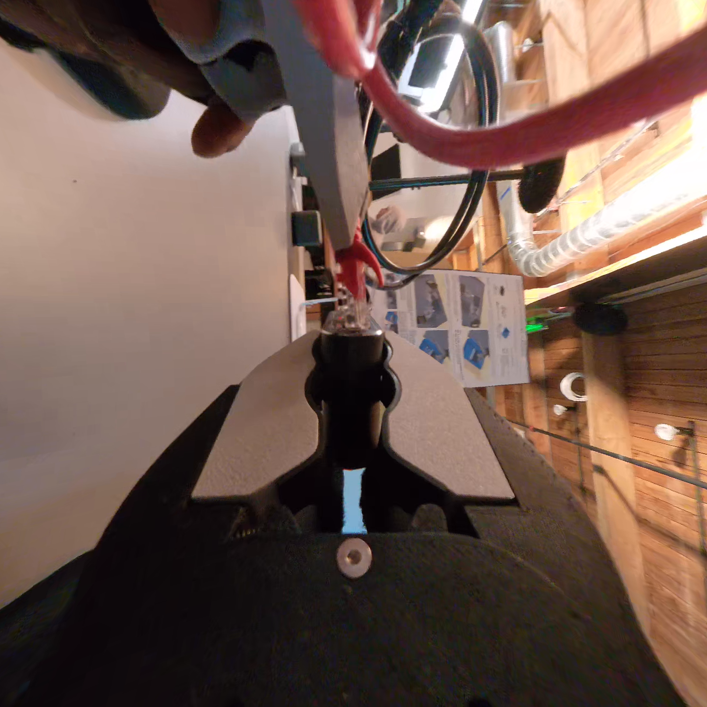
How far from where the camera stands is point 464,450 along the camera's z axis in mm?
73

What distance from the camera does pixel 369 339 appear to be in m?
0.10

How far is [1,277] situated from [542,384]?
4.94 metres

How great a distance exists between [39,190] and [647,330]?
3768mm

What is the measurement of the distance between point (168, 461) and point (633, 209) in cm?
274.3

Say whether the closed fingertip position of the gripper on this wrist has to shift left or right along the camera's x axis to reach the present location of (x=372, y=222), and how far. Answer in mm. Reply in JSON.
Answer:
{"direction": "right", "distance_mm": 196}

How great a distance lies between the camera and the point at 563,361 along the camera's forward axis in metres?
3.78

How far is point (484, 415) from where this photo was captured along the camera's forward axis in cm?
8.4

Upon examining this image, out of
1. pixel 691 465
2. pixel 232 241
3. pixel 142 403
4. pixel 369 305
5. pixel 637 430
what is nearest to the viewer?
pixel 142 403

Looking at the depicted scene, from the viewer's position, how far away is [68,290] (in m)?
0.14

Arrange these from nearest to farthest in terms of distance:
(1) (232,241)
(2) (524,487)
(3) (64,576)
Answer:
(2) (524,487), (3) (64,576), (1) (232,241)

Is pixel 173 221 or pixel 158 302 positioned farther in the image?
pixel 173 221

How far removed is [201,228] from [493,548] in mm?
303

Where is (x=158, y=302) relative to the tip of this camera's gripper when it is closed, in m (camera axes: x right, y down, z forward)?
(-0.132, -0.026, 0.057)

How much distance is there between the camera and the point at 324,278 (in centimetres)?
217.5

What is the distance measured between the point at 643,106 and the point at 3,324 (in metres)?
0.19

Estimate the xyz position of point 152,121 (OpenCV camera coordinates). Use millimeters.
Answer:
(-138, -159, 204)

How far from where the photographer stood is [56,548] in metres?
0.13

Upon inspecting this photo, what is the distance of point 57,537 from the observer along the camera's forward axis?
0.13 meters

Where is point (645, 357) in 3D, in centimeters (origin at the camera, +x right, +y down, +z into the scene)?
(265.1, 3.5, 269.5)

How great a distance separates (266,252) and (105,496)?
38.8 centimetres

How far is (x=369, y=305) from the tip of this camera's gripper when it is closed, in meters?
0.52

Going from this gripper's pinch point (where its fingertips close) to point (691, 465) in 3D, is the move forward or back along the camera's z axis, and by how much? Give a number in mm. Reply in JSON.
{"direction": "forward", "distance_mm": 2227}

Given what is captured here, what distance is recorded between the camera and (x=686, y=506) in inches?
94.94

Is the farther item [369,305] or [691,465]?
[691,465]

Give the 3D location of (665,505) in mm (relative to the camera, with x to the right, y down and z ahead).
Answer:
(2724, 1327, 2592)
